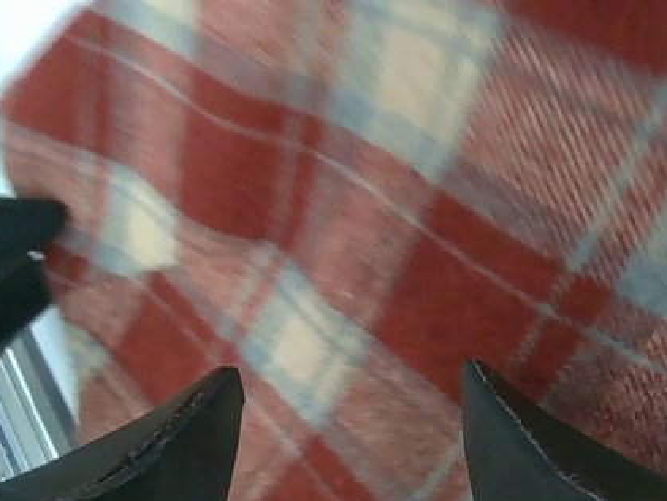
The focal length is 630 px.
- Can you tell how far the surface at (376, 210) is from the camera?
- 16.3 cm
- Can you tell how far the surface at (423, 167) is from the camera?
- 15.2 cm
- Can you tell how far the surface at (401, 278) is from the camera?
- 15.9 cm
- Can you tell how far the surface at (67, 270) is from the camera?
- 25.7 cm
